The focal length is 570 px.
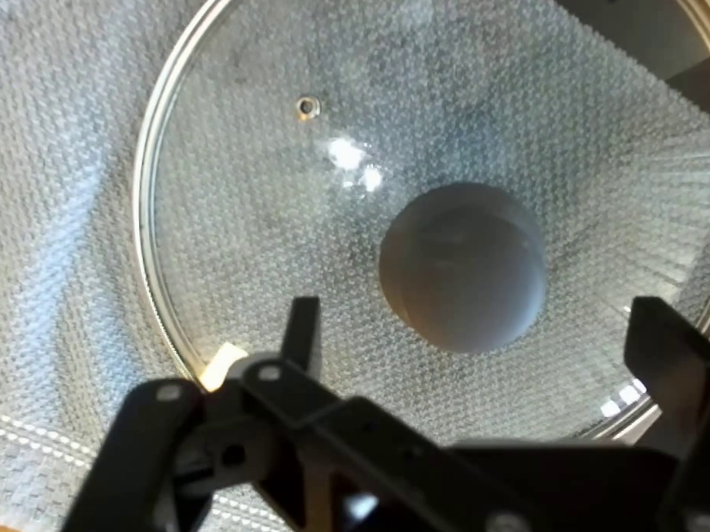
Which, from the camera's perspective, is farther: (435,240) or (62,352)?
(62,352)

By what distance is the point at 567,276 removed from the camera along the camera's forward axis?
0.26m

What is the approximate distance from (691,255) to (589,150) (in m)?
0.07

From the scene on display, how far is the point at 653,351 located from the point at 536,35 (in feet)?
0.45

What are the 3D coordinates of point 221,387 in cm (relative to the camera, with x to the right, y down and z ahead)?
(-2.8, 2.6, 12.1)

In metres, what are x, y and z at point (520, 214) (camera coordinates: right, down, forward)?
(0.060, -0.019, 0.204)

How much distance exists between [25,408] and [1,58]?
15.7 centimetres

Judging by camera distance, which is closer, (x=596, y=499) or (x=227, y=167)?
(x=596, y=499)

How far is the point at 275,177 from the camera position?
24.0 cm

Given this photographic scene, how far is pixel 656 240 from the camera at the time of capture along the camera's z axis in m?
0.25

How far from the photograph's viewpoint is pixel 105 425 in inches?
10.76

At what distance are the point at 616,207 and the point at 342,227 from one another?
0.12 m

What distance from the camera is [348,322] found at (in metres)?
0.26

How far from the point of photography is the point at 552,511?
82 millimetres

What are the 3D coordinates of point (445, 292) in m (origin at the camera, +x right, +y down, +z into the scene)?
(0.031, 0.009, 0.194)

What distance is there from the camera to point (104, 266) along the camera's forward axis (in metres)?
0.25

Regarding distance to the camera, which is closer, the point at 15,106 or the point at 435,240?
the point at 435,240

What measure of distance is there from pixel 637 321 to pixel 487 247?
0.05 meters

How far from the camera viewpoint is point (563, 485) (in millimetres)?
87

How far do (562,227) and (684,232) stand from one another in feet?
0.18

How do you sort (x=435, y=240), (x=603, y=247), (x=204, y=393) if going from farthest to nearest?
(x=603, y=247), (x=435, y=240), (x=204, y=393)

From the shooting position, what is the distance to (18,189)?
0.787 ft

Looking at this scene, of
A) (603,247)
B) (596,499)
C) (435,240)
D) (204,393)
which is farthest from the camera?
(603,247)
